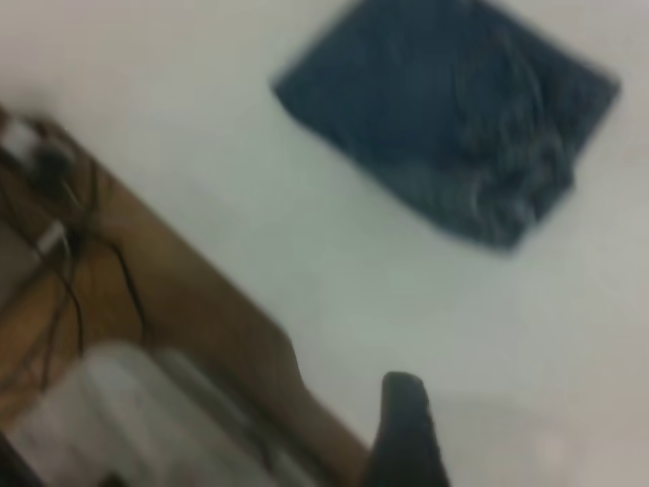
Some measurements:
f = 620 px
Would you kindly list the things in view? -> There is a dark blue folded cloth on a white surface, a dark gripper finger at the bottom edge, a brown floor, some dark cables and a pale object at the lower left.
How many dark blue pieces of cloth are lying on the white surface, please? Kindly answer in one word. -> One
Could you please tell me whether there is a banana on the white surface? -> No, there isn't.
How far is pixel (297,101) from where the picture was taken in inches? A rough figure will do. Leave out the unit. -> 22
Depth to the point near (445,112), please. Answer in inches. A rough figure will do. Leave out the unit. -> 20
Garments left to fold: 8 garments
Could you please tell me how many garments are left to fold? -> 8 garments
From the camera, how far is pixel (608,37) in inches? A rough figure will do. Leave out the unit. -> 21
